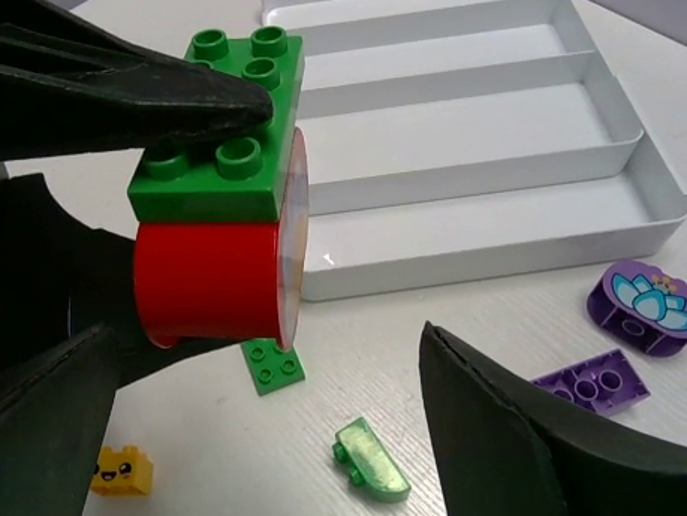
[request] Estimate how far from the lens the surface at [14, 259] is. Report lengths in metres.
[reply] about 0.172 m
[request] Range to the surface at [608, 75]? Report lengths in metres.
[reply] about 0.471 m
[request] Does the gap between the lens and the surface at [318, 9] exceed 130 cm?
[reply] no
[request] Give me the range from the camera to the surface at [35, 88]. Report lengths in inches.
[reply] about 4.1 in
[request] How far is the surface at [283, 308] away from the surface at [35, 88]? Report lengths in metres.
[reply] about 0.066 m
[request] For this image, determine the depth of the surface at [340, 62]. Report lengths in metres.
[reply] about 0.539 m
